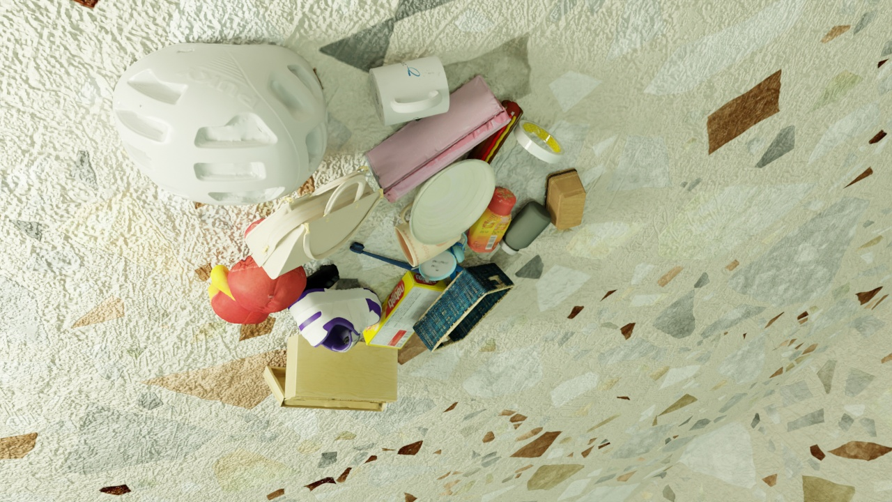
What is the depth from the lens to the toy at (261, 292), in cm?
107.4
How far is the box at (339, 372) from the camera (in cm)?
136.3
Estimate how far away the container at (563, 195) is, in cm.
124.4
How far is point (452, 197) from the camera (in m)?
1.058
